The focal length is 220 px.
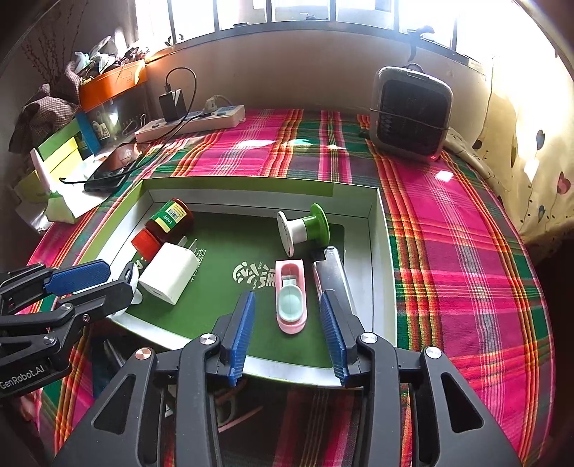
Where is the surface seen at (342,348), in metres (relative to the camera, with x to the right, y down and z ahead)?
(0.021, 0.040, 0.072)

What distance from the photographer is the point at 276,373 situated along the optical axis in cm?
11.5

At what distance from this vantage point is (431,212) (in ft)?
0.659

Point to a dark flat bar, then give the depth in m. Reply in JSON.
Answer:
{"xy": [334, 277], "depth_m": 0.144}

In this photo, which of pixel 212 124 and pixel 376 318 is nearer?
pixel 376 318

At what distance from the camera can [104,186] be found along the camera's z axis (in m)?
0.243

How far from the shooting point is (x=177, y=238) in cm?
17.2

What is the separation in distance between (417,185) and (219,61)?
0.514m

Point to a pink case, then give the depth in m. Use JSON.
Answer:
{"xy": [291, 305], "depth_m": 0.122}

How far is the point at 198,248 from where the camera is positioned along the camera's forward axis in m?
0.178

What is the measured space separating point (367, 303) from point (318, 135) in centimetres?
28.1

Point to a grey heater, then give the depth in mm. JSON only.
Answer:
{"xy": [411, 115], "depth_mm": 226}

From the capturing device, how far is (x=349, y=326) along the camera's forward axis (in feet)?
0.281

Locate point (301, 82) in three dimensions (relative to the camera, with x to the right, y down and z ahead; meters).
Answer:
(0.036, -0.353, 0.400)

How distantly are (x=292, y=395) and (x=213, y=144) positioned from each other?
344 mm

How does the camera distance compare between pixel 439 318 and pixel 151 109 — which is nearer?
pixel 439 318

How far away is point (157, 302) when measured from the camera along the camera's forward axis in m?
0.145

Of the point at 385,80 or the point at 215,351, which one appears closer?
the point at 215,351

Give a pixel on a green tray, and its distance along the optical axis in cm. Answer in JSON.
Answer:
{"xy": [251, 187], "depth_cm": 18.9}

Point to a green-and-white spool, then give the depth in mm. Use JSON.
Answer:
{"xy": [305, 230], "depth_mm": 154}

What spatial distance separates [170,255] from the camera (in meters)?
0.150

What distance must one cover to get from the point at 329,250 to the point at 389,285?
5.4 cm
